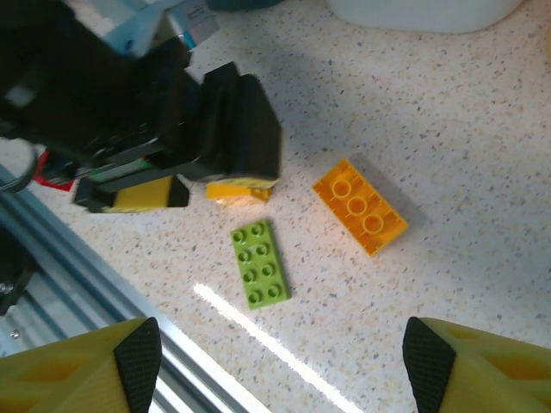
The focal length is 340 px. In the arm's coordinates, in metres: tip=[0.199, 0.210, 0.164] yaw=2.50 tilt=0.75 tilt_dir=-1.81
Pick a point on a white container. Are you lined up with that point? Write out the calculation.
White container: at (442, 16)
Where the gripper would land, going straight down: (358, 304)
Offset right in the picture ≈ 0.071 m
Offset up in the picture ≈ 0.185 m
Picture right, in the arm's axes = (cos(yaw), sin(yaw)) = (cos(2.50), sin(2.50)) = (-0.801, 0.598)
Picture up, in the arm's axes = (-sin(yaw), cos(yaw)) = (-0.598, -0.801)
Move = offset right * picture right + offset up * picture up = 0.071 * (-0.801, 0.598) + 0.185 * (-0.598, -0.801) = (-0.168, -0.106) m
Goal = tip + move = (0.199, 0.210) + (-0.168, -0.106) = (0.031, 0.104) m
Distance to move = sqrt((-0.168)^2 + (-0.106)^2) = 0.199 m
Lined up (within 0.02 m)? 0.199 >= 0.02, so no
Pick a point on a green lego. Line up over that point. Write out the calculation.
Green lego: at (261, 268)
Where the gripper would land, going straight down: (358, 304)
Offset right in the picture ≈ -0.068 m
Offset up in the picture ≈ 0.026 m
Picture right, in the arm's axes = (cos(yaw), sin(yaw)) = (cos(2.50), sin(2.50)) = (-0.801, 0.598)
Picture up, in the arm's axes = (-sin(yaw), cos(yaw)) = (-0.598, -0.801)
Move = offset right * picture right + offset up * picture up = -0.068 * (-0.801, 0.598) + 0.026 * (-0.598, -0.801) = (0.039, -0.061) m
Goal = tip + move = (0.199, 0.210) + (0.039, -0.061) = (0.238, 0.149) m
Distance to move = sqrt(0.039^2 + (-0.061)^2) = 0.072 m
Already lined up (within 0.02 m)? 0.072 >= 0.02, so no
